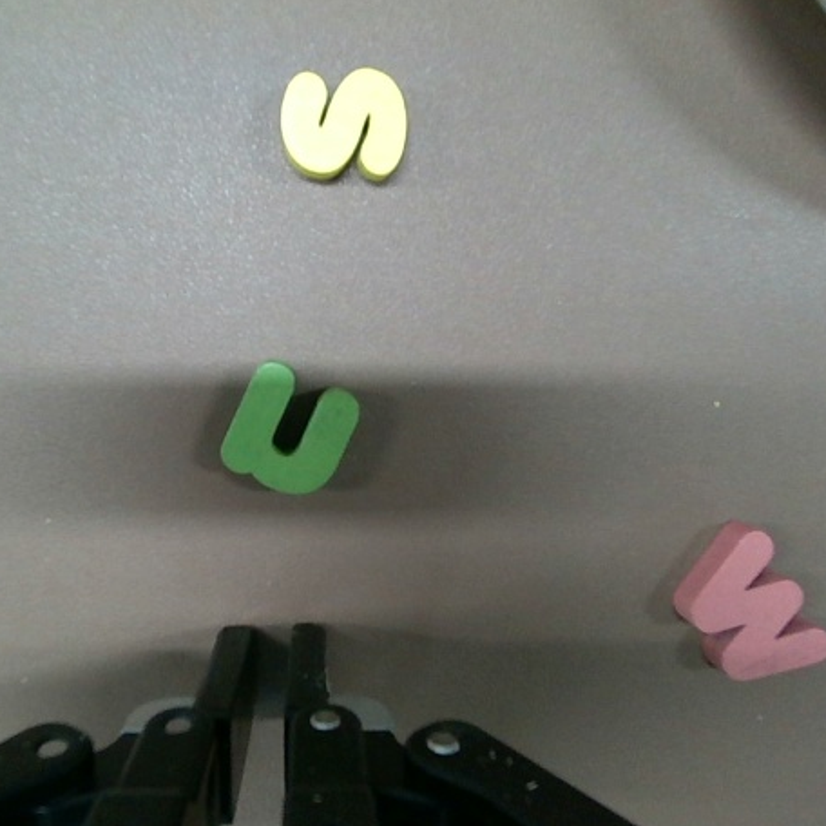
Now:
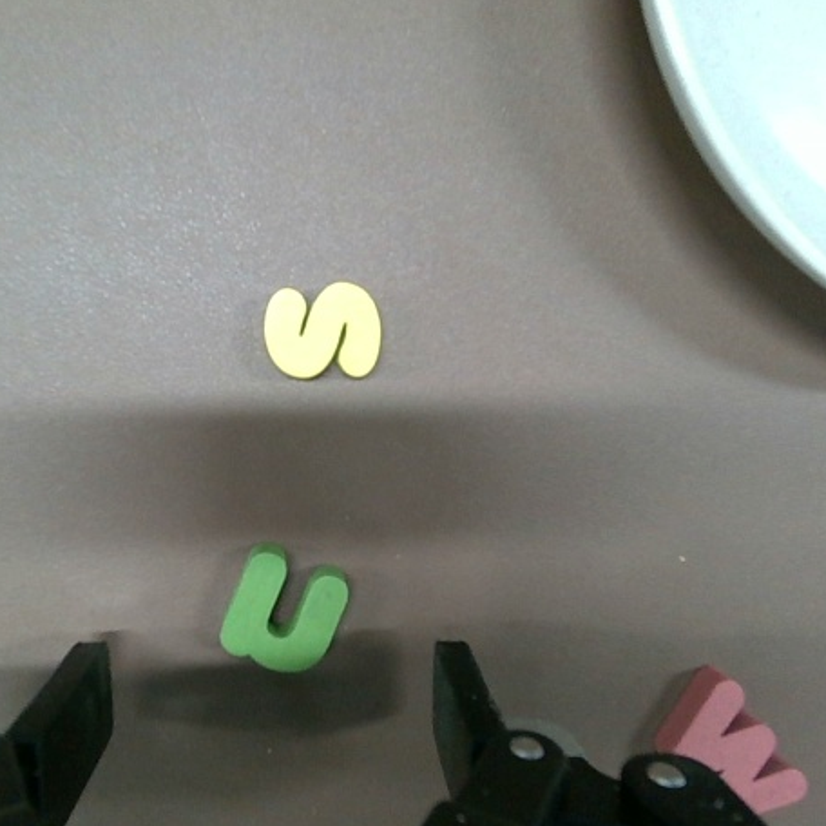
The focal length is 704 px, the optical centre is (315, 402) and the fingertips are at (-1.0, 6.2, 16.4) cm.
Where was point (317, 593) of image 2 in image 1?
[326, 411]
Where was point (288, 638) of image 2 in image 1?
[293, 456]
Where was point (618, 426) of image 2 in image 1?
[658, 257]
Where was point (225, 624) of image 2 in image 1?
[226, 439]
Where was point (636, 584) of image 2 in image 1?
[667, 429]
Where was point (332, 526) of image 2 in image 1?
[344, 345]
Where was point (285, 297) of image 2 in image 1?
[305, 83]
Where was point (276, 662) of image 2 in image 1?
[280, 481]
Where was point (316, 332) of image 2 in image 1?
[336, 124]
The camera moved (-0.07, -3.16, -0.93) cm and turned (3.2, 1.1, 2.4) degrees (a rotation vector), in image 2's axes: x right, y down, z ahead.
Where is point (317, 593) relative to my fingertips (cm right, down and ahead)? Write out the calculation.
Same point in image 1: (326, 411)
Lens distortion: small
Without the rotation = (326, 411) rotated by (-3.2, -1.1, -2.4) degrees = (314, 450)
Shift in y = 450 - 593 = -143 px
Pixels from centre = 450 - 402 = 48 px
Depth = (focal length * move down - pixels from centre * move ahead) / shift = (704 * (-3.16) - 48 * (-0.93)) / (-143) = (-2224.64 - (-44.64)) / (-143) = -2180 / (-143) = 15.2 cm
Right of the camera = (x - centre x) * depth / focal length = (317 - 315) * 15.2 / 704 = 0.0 cm
Down from the camera = (y - centre y) * depth / focal length = (593 - 402) * 15.2 / 704 = 4.1 cm
Offset = (right, down, depth) - fingertips = (0.0, 4.1, 15.2) - (-1.0, 6.2, 16.4) = (1.0, -2.1, -1.2) cm
Between the fingers? no
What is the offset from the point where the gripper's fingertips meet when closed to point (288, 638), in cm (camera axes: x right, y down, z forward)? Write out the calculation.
Same point in image 1: (293, 456)
Lens distortion: small
Without the rotation = (293, 456) rotated by (-3.2, -1.1, -2.4) degrees = (282, 497)
Shift in y = 497 - 638 = -141 px
Pixels from centre = 497 - 402 = 95 px
Depth = (focal length * move down - pixels from centre * move ahead) / shift = (704 * (-3.16) - 95 * (-0.93)) / (-141) = (-2224.64 - (-88.35)) / (-141) = -2136.29 / (-141) = 15.2 cm
Right of the camera = (x - centre x) * depth / focal length = (288 - 315) * 15.2 / 704 = -0.6 cm
Down from the camera = (y - centre y) * depth / focal length = (638 - 402) * 15.2 / 704 = 5.1 cm
Offset = (right, down, depth) - fingertips = (-0.6, 5.1, 15.2) - (-1.0, 6.2, 16.4) = (0.4, -1.1, -1.2) cm
Between the fingers? maybe
